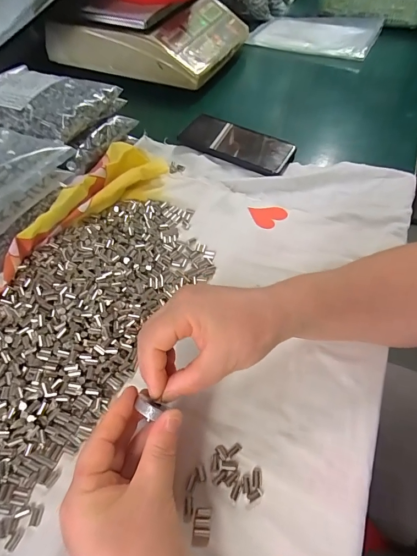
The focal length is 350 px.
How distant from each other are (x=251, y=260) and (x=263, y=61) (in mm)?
569

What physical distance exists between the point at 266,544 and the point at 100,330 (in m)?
0.207

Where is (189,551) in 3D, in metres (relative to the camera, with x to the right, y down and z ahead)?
(-0.013, 0.184, 0.234)

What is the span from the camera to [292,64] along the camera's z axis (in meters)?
0.739

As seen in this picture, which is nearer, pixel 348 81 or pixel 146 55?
pixel 146 55

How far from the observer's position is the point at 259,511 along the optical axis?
247 mm

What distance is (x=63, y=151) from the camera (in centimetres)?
37.5

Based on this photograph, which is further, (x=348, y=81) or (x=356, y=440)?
(x=348, y=81)

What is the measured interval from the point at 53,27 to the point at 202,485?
2.423ft

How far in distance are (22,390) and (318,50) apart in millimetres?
818

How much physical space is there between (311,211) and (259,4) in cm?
68.3

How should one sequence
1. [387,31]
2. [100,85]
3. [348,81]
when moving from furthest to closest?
1. [387,31]
2. [348,81]
3. [100,85]

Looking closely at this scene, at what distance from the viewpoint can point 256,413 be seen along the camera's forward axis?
290 millimetres

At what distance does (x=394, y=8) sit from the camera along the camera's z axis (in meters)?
0.771

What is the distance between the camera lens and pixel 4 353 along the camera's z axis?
293 millimetres

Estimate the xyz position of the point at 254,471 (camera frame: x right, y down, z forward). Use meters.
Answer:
(0.034, 0.145, 0.262)

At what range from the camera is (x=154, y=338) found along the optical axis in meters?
0.228

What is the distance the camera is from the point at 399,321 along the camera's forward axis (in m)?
0.282

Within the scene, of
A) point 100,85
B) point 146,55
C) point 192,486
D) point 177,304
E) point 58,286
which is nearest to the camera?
point 177,304

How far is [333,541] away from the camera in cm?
24.0

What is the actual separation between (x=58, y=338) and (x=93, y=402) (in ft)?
0.217

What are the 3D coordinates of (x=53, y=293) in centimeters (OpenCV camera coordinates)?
(-15.1, 1.5, 33.3)

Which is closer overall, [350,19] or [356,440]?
[356,440]
